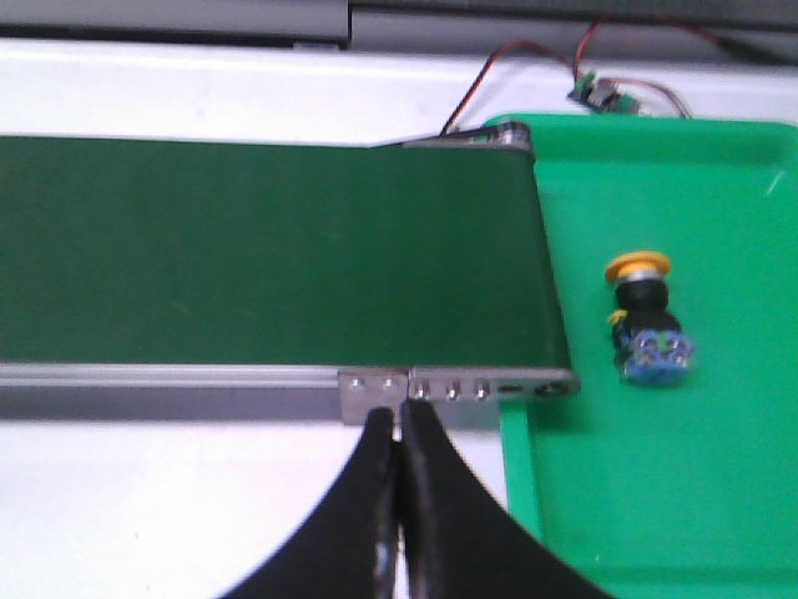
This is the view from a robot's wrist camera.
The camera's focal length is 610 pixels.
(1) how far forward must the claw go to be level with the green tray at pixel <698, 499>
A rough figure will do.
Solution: 6 inches
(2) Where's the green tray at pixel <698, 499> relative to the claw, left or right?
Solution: Right
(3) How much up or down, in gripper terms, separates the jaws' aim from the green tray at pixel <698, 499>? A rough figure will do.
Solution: Down: 6 inches
